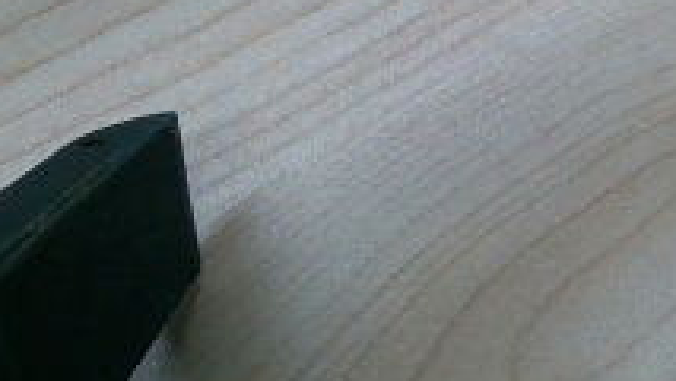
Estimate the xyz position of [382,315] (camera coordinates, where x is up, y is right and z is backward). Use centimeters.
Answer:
(-1.2, 0.5, -6.8)

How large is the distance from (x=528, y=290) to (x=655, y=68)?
2.9 centimetres

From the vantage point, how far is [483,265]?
68 millimetres

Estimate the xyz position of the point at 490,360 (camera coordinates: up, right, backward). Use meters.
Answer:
(-0.016, 0.014, -0.065)

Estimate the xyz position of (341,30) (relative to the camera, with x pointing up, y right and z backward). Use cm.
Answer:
(1.9, 0.1, -8.0)

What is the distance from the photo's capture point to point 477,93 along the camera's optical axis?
0.243ft

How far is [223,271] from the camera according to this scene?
7.2cm

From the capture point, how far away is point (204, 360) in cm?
6.9

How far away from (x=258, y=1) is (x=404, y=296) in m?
0.039

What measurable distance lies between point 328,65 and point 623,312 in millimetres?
41

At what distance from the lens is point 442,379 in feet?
0.213

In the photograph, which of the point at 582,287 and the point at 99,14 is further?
the point at 99,14

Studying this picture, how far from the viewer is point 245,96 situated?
78 millimetres

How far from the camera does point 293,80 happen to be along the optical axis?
78 millimetres

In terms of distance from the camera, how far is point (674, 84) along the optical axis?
2.78 inches

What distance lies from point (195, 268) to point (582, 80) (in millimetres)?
45

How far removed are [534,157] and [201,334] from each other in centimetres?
3.7

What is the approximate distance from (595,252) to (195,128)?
4.4 centimetres

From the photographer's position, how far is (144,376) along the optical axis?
0.070 metres
